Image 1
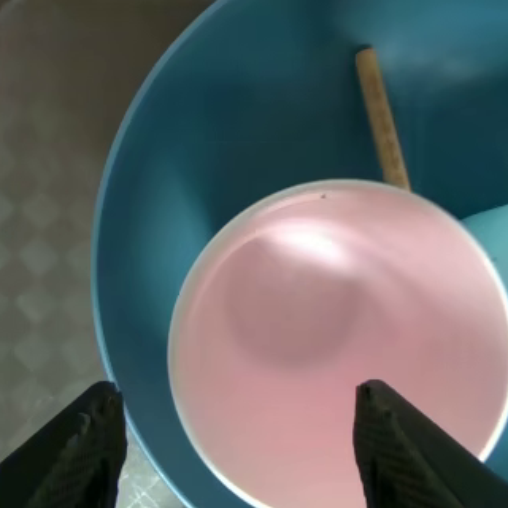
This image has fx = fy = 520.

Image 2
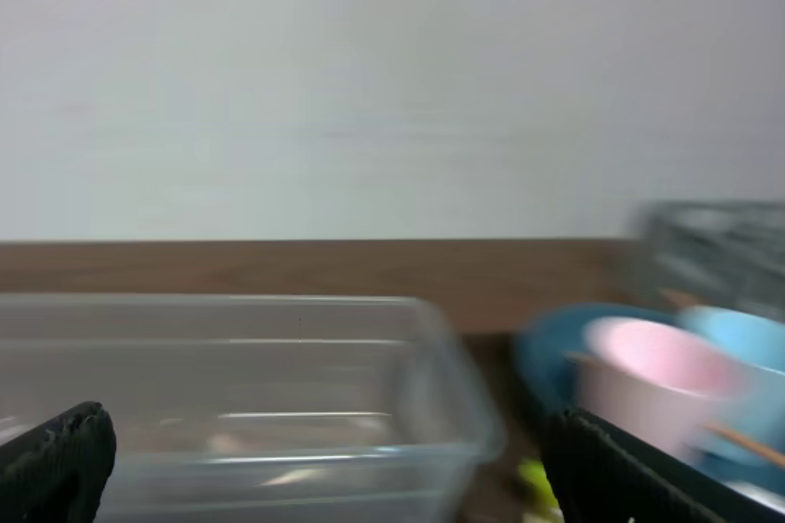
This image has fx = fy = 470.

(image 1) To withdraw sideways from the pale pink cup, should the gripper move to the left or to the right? Left
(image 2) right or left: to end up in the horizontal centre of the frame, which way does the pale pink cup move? Left
